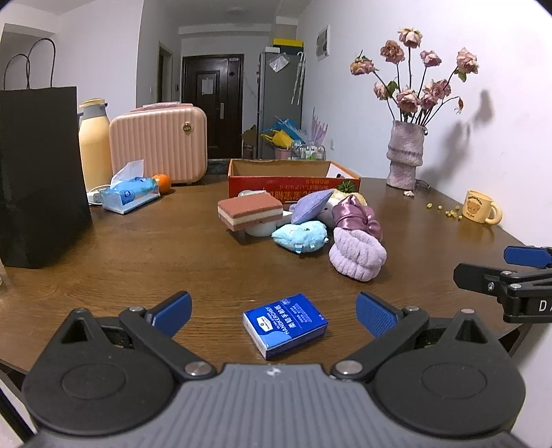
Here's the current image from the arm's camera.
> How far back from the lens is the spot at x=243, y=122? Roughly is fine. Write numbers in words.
Four hundred seventy-three centimetres
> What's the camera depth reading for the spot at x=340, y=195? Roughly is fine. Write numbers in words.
Fifty-four centimetres
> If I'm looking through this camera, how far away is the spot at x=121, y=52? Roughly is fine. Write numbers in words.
Two hundred one centimetres
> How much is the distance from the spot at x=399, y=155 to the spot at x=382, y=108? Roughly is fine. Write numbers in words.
Seventy centimetres
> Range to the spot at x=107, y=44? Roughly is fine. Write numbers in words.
One hundred ninety-one centimetres
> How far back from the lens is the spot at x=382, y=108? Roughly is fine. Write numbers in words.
One hundred twenty-nine centimetres
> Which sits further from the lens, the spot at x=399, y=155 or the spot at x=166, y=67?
The spot at x=166, y=67
